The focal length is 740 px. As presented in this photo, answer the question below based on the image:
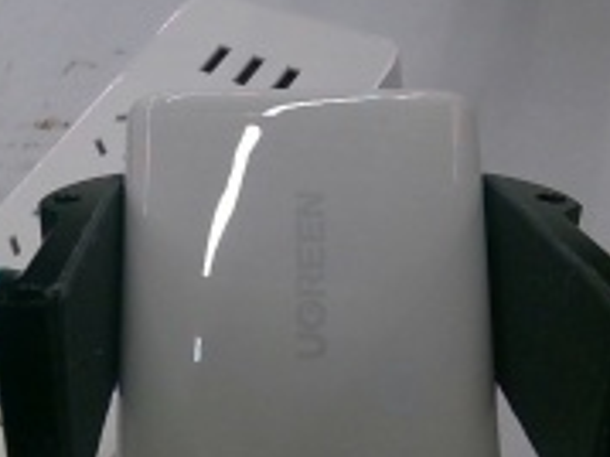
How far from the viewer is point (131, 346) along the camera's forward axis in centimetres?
8.1

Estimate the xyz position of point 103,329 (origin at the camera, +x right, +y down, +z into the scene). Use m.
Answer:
(-0.021, 0.011, 0.077)

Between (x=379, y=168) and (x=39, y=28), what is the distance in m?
0.28

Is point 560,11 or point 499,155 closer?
point 499,155

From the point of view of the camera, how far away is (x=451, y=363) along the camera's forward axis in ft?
0.27

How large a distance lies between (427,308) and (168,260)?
29 millimetres

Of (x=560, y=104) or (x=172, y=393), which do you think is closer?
(x=172, y=393)

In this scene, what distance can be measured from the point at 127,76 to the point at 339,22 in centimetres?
9.0

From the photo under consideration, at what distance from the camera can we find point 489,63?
0.27 m

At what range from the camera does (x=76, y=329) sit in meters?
0.07

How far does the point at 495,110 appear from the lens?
25.7 centimetres

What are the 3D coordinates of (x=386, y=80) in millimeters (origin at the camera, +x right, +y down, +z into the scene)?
(25, -46, 235)

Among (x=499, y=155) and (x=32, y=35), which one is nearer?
(x=499, y=155)

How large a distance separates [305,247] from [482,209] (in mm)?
22

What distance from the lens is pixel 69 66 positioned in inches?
12.09

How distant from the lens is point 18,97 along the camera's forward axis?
301mm

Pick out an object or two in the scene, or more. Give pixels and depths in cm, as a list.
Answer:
- white USB charger (305, 284): 8.2 cm

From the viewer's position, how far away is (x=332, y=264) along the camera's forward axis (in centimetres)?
8.2
